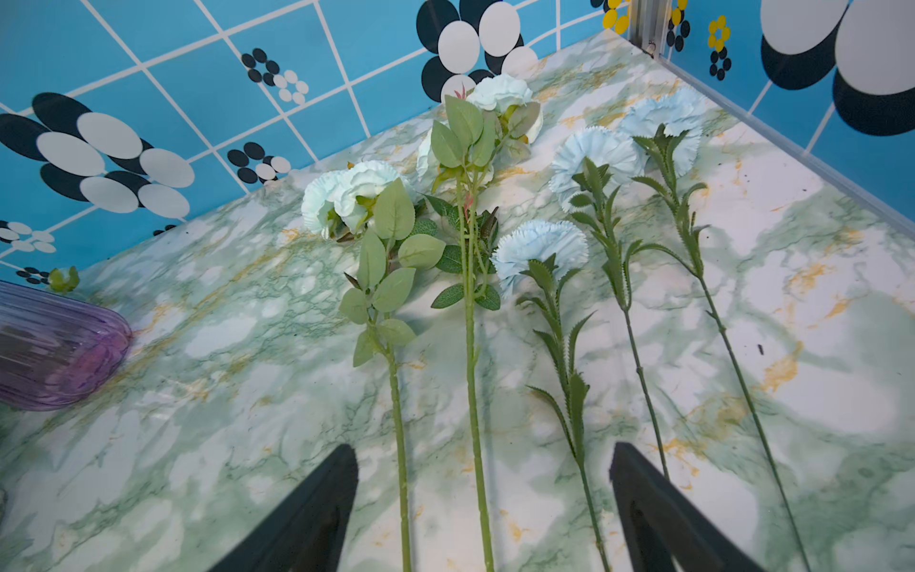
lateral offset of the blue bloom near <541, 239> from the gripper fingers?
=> right 4.4 cm
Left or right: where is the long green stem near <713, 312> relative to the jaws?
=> right
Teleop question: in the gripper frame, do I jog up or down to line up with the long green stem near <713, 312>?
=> down
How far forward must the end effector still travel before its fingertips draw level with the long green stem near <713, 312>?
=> 12.3 cm
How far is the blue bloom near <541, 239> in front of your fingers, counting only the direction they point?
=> 14.5 cm
